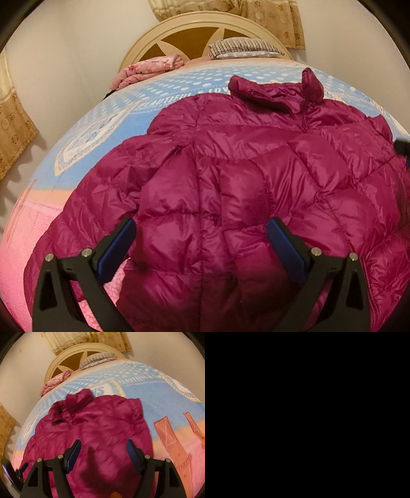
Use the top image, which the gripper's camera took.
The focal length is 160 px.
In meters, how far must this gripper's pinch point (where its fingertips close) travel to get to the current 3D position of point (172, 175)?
0.041

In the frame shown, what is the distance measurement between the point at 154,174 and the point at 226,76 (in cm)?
51.2

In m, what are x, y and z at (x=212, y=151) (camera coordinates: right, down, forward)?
(0.012, -0.022, 0.148)

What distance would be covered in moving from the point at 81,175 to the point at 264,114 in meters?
0.335

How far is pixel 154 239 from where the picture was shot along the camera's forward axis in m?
0.103

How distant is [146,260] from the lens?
97 mm

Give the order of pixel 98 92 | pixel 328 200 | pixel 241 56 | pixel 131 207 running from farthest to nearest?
pixel 98 92
pixel 241 56
pixel 131 207
pixel 328 200

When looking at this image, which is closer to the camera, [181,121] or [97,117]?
[181,121]

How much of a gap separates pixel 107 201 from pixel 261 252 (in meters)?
0.150

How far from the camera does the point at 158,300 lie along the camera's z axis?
2.96 inches

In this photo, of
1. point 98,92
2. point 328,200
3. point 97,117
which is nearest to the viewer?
point 328,200

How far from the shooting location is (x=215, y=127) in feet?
0.582

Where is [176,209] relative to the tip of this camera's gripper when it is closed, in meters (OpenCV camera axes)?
(-0.017, -0.009, -0.018)

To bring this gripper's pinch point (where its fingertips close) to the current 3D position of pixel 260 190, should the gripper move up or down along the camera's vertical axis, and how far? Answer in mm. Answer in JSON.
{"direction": "up", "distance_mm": 22}

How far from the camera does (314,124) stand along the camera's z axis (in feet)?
0.571

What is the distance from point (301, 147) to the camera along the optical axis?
5.36 inches

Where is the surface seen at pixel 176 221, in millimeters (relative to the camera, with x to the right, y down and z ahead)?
(-17, 34, 107)

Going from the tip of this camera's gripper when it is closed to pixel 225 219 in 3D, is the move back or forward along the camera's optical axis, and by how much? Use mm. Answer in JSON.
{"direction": "back", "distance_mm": 28}

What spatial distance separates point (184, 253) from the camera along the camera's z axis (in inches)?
3.75

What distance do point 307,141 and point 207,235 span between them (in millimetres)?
143

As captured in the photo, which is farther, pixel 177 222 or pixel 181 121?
pixel 181 121

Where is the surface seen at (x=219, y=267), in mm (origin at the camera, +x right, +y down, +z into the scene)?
(12, 60, 87)

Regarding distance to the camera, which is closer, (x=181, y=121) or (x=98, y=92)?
(x=181, y=121)

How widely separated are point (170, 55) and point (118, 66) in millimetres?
781

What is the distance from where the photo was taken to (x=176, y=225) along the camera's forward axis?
0.105m

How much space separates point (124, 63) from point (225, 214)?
1.815 meters

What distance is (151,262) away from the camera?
0.096 m
